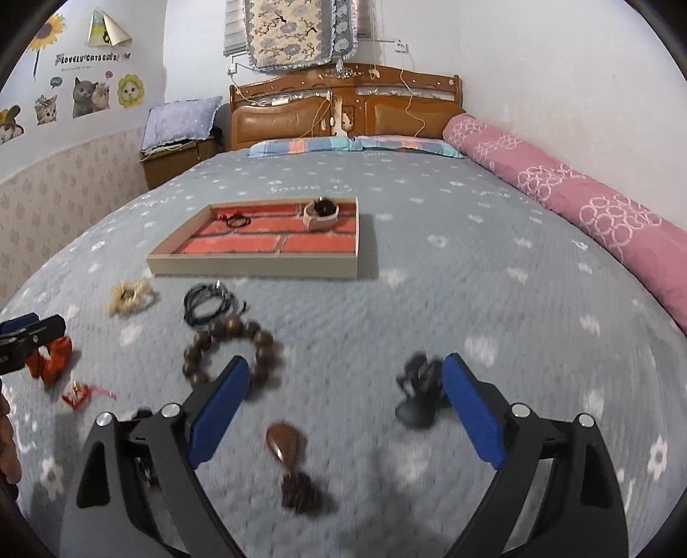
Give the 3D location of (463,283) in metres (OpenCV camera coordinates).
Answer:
(0.153, 0.002, 0.317)

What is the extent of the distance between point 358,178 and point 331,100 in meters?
1.237

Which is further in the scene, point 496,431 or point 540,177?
point 540,177

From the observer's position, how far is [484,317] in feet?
0.865

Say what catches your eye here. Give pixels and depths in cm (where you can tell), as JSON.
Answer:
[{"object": "brown pendant", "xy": [286, 444], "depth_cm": 15.7}, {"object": "wooden headboard", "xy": [344, 116], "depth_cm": 160.9}, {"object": "black clip", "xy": [419, 389], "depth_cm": 16.0}, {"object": "pink bolster", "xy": [571, 193]}]

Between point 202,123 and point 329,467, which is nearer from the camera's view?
point 329,467

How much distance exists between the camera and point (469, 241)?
415 mm

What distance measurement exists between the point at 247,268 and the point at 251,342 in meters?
0.117

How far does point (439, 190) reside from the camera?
683mm

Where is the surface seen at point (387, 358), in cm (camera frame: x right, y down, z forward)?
(3.9, 6.9, 23.0)

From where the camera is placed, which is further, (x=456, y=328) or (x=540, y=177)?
(x=540, y=177)

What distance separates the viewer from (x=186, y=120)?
1421 millimetres

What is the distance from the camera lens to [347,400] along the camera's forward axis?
196 millimetres

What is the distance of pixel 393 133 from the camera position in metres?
1.612

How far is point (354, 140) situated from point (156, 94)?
1.872 m

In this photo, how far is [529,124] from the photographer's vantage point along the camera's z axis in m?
0.876

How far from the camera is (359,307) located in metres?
0.289

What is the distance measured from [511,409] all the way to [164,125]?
232.4 centimetres
